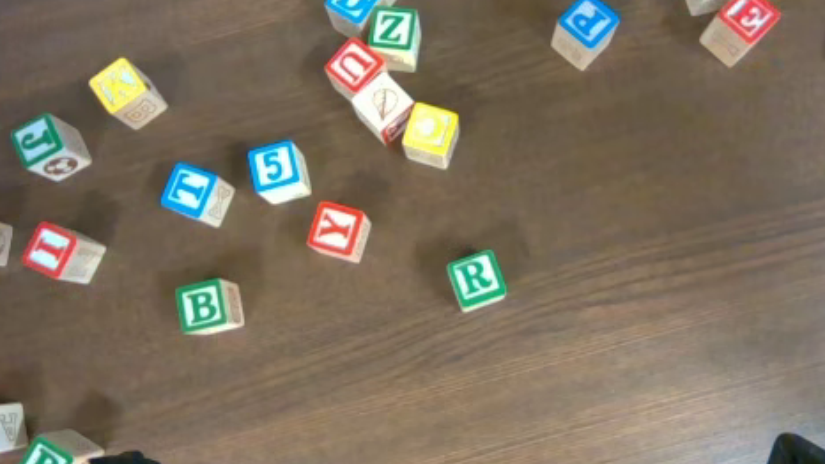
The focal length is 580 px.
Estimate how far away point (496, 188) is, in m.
0.396
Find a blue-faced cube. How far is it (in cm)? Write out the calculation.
Position in the image: (588, 23)
Edge pixels: (566, 12), (602, 48)
Apparent size = sqrt((602 - 566)**2 + (48 - 12)**2) = 51 px
True size ~ 3.5 cm
Distance from the camera = focal length * true size / apparent size = 580 * 3.5 / 51 = 39.8 cm
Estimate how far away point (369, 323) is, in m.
0.388
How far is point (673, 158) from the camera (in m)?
0.393
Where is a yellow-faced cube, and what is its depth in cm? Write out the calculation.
Position in the image: (431, 139)
Edge pixels: (423, 163), (439, 109)
Apparent size = sqrt((439 - 423)**2 + (163 - 109)**2) = 56 px
True size ~ 3.7 cm
Distance from the camera = focal length * true size / apparent size = 580 * 3.7 / 56 = 38.3 cm
